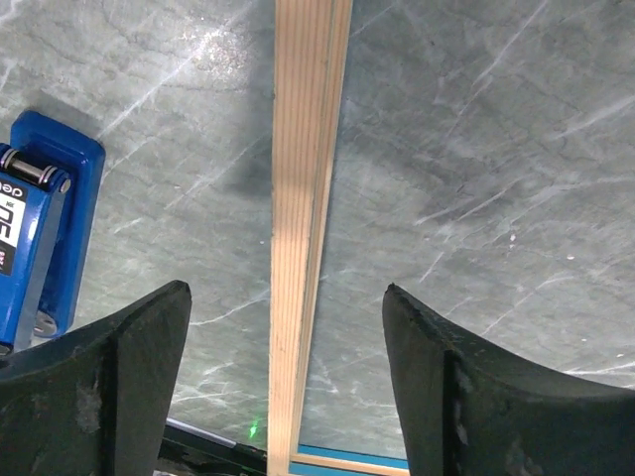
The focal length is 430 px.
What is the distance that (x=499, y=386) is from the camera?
65mm

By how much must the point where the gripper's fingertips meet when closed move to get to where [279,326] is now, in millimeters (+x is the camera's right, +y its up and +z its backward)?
(-6, -22, -44)

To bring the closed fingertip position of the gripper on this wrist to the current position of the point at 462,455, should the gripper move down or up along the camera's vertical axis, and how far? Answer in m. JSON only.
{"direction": "down", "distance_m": 0.021}

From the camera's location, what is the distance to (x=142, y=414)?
10.5 centimetres

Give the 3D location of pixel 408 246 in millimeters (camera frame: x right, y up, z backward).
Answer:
(38, -4, -183)

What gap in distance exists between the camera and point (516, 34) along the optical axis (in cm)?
12.5

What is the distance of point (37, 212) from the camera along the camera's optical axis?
0.472 feet

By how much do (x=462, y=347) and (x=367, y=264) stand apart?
0.10 m

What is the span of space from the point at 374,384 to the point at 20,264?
0.19m

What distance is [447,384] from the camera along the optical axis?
0.08 m

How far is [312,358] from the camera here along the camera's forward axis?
0.807 feet

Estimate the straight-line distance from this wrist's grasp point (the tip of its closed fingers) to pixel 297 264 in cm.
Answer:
1.6

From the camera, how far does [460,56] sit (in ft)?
0.43

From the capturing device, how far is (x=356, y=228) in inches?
7.06

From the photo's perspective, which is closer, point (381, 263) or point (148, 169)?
point (148, 169)

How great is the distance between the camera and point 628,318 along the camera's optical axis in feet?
0.65

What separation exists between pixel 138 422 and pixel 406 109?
0.12 m

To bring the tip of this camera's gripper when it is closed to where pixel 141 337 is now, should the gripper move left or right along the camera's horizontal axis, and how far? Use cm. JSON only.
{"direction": "left", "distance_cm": 3.2}

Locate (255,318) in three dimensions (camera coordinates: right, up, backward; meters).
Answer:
(-0.033, -0.043, -0.227)

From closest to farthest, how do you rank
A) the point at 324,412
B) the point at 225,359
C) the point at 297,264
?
the point at 297,264 < the point at 225,359 < the point at 324,412

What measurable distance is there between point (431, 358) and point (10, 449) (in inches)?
3.08

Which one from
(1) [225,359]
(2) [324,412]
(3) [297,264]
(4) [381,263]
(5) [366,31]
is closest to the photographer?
(5) [366,31]

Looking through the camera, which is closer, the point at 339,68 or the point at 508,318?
the point at 339,68

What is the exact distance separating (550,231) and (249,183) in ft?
0.39

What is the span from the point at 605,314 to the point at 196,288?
0.19 m

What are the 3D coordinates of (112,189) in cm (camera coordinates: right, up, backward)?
(-8.7, 2.0, -17.8)

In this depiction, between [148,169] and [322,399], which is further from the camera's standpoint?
[322,399]
